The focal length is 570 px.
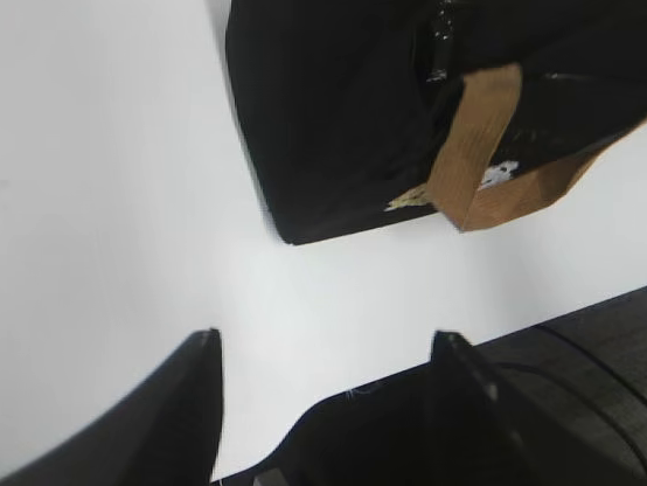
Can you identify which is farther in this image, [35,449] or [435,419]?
[35,449]

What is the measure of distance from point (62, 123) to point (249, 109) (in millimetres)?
124

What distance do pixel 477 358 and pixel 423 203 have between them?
0.240 metres

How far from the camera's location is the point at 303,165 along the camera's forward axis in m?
0.298

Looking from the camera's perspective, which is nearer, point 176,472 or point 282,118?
point 176,472

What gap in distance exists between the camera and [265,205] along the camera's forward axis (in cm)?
38.5

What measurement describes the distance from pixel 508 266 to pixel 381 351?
108 mm

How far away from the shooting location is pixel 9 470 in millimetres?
349

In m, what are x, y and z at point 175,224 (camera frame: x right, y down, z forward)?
(-0.097, -0.012, 0.375)

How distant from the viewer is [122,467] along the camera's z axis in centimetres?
7.1

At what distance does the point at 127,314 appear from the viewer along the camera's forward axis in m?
0.366

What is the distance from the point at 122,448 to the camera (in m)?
0.076

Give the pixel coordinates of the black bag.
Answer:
(338, 109)

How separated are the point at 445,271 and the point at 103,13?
0.290 m

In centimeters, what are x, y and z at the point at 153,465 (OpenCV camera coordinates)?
(-2.2, 2.8, 7.5)

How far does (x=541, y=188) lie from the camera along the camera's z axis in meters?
0.338

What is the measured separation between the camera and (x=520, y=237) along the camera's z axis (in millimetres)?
406
